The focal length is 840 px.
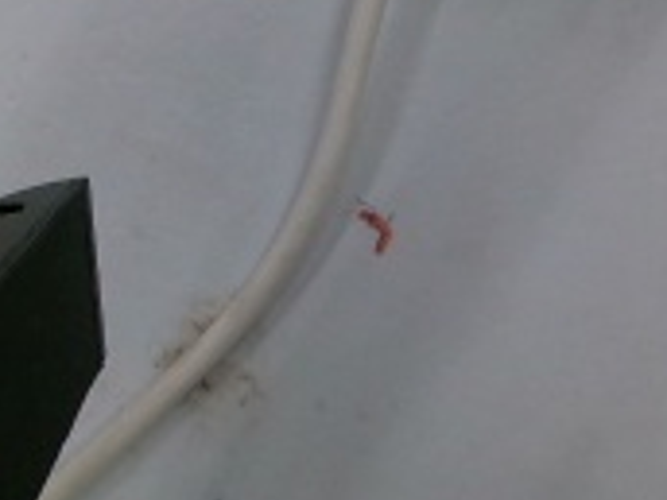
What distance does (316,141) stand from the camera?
206 millimetres

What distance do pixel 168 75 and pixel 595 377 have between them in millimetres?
127

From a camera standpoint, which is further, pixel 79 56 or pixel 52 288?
pixel 79 56

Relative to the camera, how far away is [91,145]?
20.8 centimetres

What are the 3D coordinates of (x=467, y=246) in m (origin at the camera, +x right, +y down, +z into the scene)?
(0.032, -0.001, 0.205)

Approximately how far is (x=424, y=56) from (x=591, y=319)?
0.076 metres

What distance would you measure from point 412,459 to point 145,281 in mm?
78

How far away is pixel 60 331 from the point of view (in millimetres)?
97

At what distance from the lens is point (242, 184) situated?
0.207 meters

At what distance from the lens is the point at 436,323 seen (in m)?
0.205

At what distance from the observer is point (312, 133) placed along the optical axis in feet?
0.676

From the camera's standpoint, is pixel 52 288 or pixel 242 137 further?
pixel 242 137

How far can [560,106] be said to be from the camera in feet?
0.670

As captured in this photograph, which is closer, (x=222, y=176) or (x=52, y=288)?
(x=52, y=288)

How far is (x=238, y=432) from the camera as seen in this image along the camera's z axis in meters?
0.206

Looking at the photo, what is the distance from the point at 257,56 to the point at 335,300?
0.207 feet

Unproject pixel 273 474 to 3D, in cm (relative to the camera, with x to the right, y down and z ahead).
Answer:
(-1.5, 5.4, 20.6)

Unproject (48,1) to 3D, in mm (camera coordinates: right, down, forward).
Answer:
(-72, -62, 208)

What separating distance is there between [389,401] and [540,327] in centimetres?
4.1

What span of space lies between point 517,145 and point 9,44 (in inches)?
5.07

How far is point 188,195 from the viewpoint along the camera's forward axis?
0.679ft
